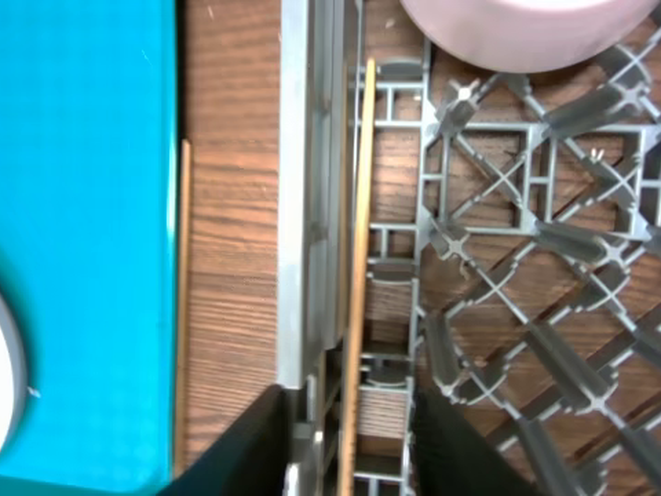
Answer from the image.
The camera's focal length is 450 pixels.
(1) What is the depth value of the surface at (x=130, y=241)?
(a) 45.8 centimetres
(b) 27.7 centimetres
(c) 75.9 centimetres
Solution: b
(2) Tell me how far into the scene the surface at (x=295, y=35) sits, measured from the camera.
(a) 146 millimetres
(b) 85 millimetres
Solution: a
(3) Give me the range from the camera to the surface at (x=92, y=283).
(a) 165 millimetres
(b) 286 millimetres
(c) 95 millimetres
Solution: b
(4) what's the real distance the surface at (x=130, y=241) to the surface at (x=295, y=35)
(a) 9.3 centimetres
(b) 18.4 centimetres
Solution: b
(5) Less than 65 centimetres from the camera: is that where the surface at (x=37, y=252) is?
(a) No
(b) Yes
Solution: b
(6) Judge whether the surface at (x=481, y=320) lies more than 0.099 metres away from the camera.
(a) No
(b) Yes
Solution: b
